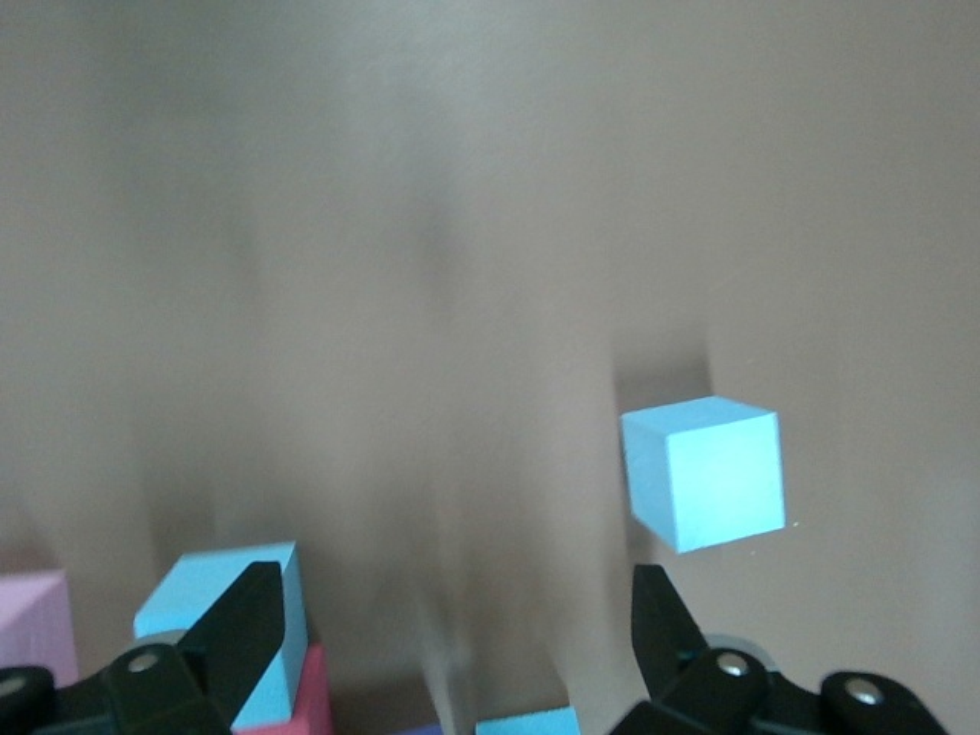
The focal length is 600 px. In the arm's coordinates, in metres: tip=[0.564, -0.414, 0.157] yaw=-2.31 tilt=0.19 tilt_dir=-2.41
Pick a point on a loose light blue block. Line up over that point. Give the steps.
Loose light blue block: at (705, 472)
Where the gripper would land: (421, 457)
Offset right in the image ≈ 0.135 m
Offset up in the image ≈ -0.003 m
Image right, in the arm's axes = (cos(yaw), sin(yaw)) = (cos(-2.31), sin(-2.31)) = (-0.674, -0.739)
Image up, in the arm's axes = (-sin(yaw), cos(yaw)) = (0.739, -0.674)
Move = offset right * image right + offset up * image up = 0.135 * (-0.674, -0.739) + (-0.003) * (0.739, -0.674) = (-0.093, -0.098) m
New position = tip + move = (0.564, -0.414) + (-0.093, -0.098) = (0.471, -0.512) m
Distance to move = sqrt((-0.093)^2 + (-0.098)^2) = 0.135 m
Lined up already (within 0.02 m)? 0.135 >= 0.02, so no
